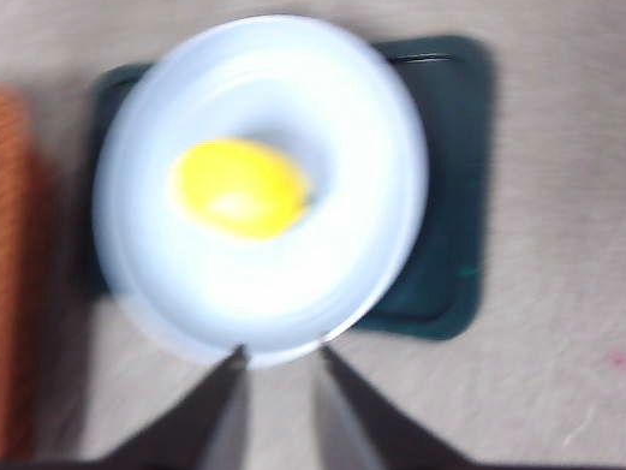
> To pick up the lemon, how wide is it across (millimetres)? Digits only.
49
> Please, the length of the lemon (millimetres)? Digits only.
70
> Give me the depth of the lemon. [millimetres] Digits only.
267
